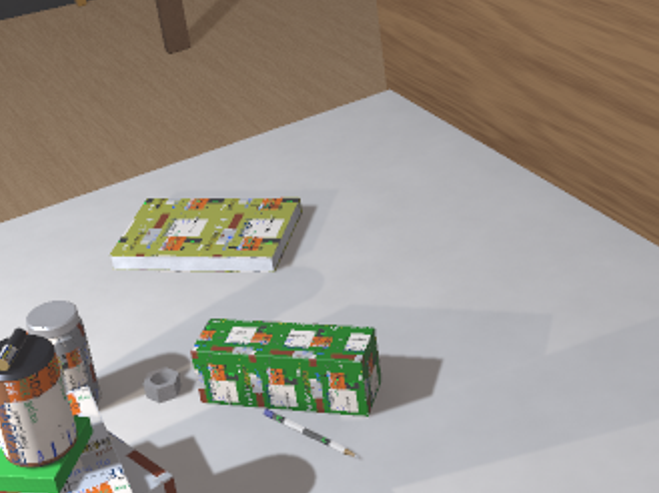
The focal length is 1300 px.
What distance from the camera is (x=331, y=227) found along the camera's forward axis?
1.84 metres

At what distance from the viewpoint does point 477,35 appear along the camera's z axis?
6.244ft

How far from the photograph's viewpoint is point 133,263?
1.80 meters

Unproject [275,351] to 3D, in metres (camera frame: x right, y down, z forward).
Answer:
(-0.062, 0.118, 1.464)

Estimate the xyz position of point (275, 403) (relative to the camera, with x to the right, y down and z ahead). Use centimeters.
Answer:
(-6.3, 17.9, 149.2)

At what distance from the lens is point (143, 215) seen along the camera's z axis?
1888 mm

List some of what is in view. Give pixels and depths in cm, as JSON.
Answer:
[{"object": "box", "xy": [287, 365], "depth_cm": 145.8}, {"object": "nut", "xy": [163, 385], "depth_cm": 152.5}]

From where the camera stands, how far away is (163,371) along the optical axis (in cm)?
155.0

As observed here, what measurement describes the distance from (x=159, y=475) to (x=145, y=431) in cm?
21.3

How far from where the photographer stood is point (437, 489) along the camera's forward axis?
1353mm

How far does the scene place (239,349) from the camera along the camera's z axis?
4.841ft

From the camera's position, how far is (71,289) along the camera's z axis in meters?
1.78
